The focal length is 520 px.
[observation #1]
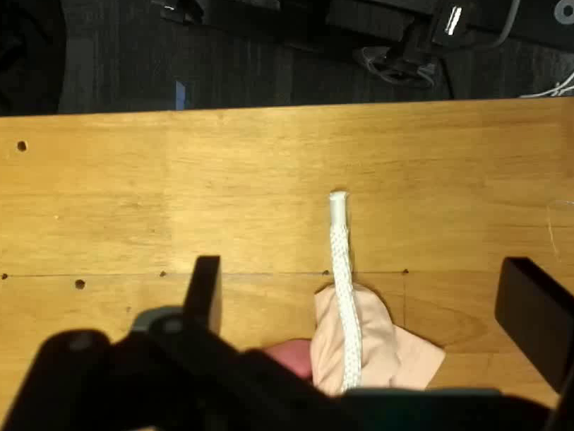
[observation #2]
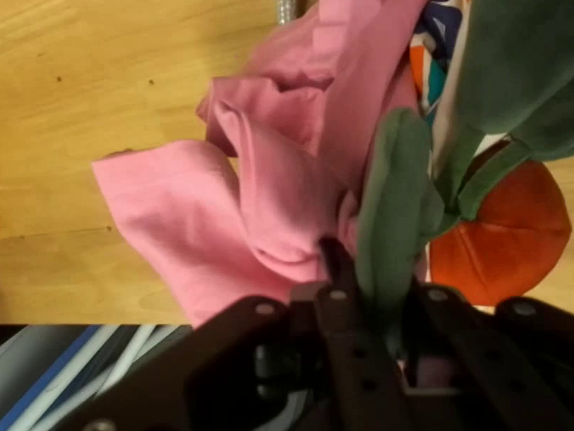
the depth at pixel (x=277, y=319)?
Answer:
about 11.7 cm
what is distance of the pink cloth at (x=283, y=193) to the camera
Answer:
about 18.4 cm
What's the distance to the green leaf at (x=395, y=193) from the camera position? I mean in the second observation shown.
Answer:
about 14.4 cm
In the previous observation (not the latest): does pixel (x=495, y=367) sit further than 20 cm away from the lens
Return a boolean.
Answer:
true
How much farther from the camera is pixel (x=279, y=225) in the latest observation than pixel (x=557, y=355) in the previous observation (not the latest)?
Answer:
4.9 cm
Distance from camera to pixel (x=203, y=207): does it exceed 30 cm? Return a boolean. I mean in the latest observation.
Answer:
false
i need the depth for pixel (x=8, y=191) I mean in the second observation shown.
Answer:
about 56.4 cm
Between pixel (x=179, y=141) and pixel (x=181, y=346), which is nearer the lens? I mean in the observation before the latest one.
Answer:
pixel (x=181, y=346)
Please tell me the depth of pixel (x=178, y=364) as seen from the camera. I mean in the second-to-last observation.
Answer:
about 10.2 cm
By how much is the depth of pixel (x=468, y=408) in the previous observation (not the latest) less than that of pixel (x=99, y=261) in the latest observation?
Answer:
50.3 cm
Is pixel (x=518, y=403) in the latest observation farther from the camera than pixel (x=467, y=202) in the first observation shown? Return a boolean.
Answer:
false
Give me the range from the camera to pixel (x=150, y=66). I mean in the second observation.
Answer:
about 42.0 cm
